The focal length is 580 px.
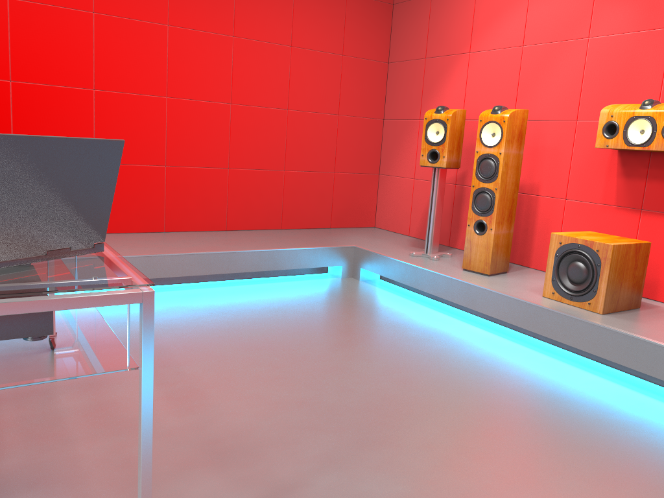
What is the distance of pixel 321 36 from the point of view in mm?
4782

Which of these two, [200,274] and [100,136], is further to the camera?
[100,136]

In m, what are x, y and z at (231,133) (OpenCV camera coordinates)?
(-0.79, -0.91, 4.51)

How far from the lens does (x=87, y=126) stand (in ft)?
13.0

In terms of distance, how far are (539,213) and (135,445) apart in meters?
3.02

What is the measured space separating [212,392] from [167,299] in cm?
135

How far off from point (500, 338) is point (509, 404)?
2.90 ft

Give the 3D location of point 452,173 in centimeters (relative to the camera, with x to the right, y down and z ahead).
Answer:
(96, -60, 456)

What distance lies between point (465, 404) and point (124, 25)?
3347mm

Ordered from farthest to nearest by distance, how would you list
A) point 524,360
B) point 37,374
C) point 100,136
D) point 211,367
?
point 100,136 > point 524,360 > point 211,367 > point 37,374

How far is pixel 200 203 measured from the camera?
4488mm

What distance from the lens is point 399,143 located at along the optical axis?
511 cm

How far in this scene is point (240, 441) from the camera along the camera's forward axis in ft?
6.31

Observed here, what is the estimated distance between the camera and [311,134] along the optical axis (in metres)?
4.90

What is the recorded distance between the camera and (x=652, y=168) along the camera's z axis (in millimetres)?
3251

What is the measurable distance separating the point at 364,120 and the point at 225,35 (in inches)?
56.7

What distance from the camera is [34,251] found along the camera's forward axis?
49.5 inches

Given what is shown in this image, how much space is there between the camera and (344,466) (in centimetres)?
182

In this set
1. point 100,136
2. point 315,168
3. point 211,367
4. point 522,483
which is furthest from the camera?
point 315,168

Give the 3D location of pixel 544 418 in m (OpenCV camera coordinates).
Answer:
(0.83, 0.66, 2.25)

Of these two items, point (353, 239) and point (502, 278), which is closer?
point (502, 278)

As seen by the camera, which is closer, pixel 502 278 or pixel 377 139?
pixel 502 278

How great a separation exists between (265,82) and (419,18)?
142 centimetres
